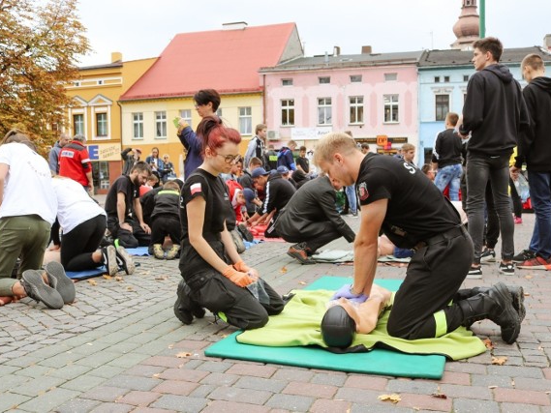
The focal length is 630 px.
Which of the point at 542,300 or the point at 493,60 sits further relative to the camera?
the point at 493,60

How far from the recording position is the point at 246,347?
13.3ft

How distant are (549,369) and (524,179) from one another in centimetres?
1412

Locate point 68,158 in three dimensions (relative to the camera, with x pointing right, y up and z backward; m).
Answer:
(-3.82, 0.89, -11.60)

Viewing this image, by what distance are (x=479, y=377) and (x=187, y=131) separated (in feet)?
15.2

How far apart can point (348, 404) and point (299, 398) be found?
258 mm

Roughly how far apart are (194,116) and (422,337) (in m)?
38.6

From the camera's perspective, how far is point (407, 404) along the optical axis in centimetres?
307

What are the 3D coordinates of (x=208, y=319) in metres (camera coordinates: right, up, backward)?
(-0.53, -0.90, -5.01)

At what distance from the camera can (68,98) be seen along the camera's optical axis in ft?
97.7

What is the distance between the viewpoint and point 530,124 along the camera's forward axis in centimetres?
695

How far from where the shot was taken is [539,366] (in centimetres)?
366

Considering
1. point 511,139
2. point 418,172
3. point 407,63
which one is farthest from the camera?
point 407,63

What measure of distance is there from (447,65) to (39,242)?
34.3m

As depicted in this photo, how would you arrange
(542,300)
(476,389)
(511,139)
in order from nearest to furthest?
(476,389), (542,300), (511,139)

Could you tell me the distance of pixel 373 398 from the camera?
315 cm

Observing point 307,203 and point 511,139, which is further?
point 307,203

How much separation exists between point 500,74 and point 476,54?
381mm

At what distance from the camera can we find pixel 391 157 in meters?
4.14

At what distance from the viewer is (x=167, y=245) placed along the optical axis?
900cm

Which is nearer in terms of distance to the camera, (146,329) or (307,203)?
(146,329)

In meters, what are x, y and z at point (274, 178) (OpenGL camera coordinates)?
(-0.02, 0.50, -11.14)

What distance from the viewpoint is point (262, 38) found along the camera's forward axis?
43.9 meters
